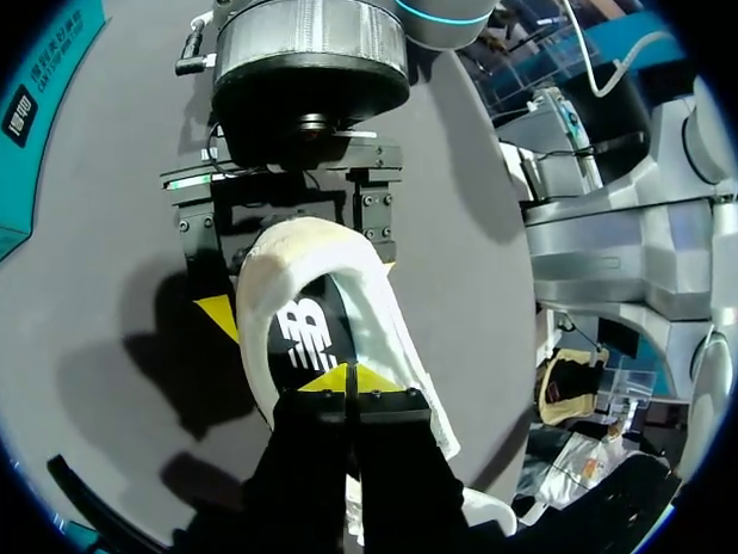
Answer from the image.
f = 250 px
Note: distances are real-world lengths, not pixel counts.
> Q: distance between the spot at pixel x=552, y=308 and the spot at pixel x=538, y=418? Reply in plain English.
It's about 116.5 centimeters.
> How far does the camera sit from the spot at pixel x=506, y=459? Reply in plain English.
Close to 32.6 centimeters.
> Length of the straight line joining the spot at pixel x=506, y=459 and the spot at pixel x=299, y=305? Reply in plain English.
approx 47.4 centimeters
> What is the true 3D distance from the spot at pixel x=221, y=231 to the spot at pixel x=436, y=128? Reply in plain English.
Approximately 25.8 centimeters.
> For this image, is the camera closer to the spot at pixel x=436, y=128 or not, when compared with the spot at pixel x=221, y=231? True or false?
False
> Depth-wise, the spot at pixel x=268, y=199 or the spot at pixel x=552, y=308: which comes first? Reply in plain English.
I'd say the spot at pixel x=268, y=199.
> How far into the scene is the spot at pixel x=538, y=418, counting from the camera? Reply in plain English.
Around 121.0 centimeters.
